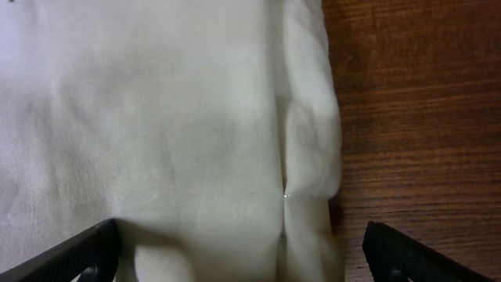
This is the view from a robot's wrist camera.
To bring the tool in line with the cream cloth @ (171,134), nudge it left.
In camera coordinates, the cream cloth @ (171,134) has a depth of 4 in.
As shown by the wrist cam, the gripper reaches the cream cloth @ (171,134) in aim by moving up.
